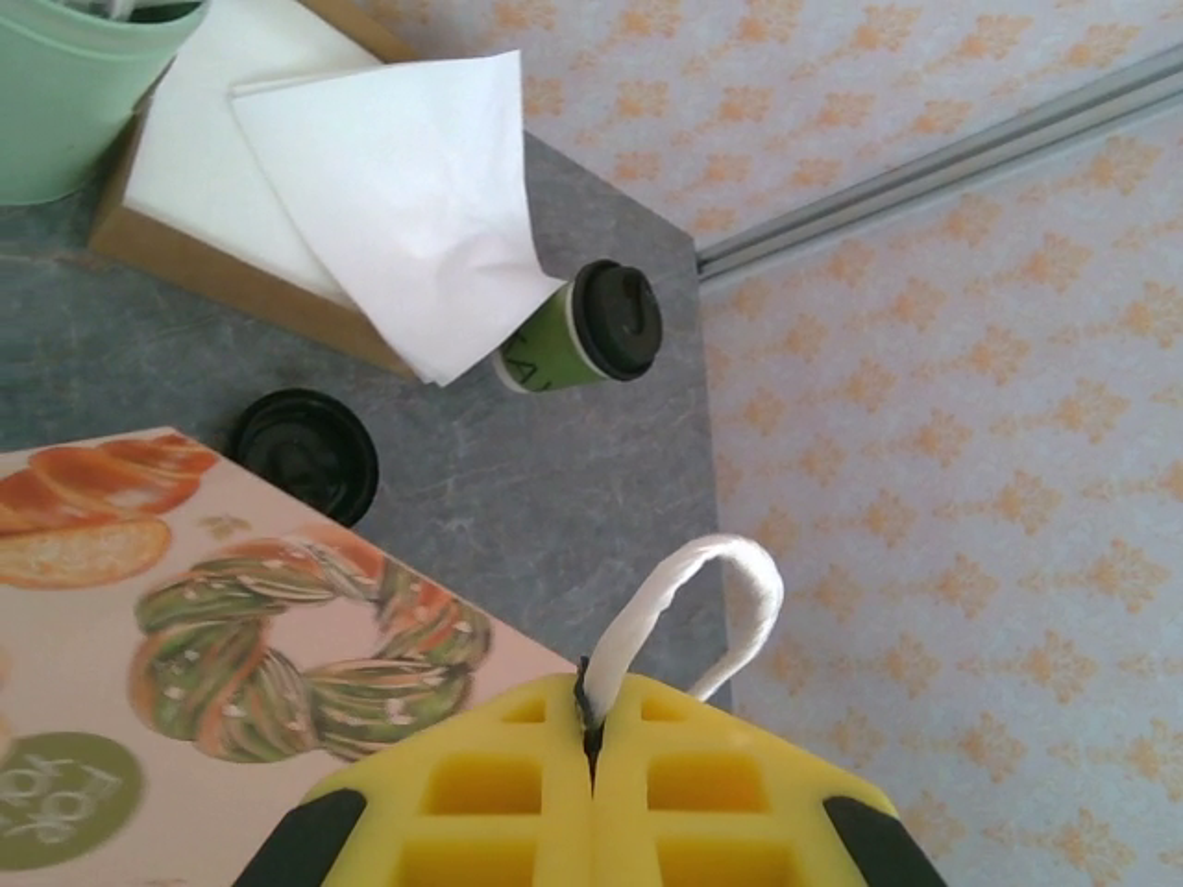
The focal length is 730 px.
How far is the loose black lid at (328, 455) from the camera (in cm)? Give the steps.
Physical size ≈ 8.6 cm
Edge pixels: (246, 408), (376, 483)
Size in the image = √((376 - 246)² + (483 - 408)²) = 150 px
Distance from the camera = focal length · physical size / size in the image = 730 · 8.6 / 150 = 41.9 cm
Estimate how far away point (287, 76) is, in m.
0.437
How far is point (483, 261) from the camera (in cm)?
52.0
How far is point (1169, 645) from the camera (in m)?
0.571
